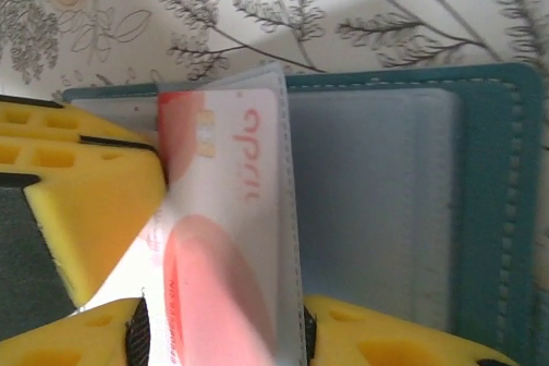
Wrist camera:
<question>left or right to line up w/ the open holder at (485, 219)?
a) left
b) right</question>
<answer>b</answer>
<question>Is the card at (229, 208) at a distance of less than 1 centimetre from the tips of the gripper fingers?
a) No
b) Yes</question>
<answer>a</answer>
